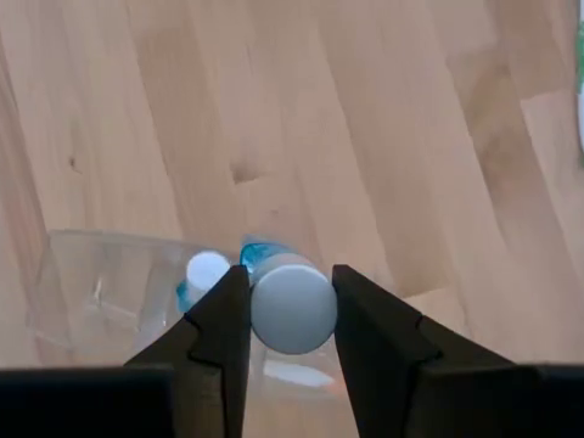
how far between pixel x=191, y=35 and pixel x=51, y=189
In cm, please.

15.5 cm

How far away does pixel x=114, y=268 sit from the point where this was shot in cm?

27.2 cm

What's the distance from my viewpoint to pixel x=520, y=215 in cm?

32.0 cm

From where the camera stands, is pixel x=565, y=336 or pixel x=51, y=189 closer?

Pixel x=51, y=189

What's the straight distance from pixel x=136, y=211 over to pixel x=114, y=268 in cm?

4.4 cm

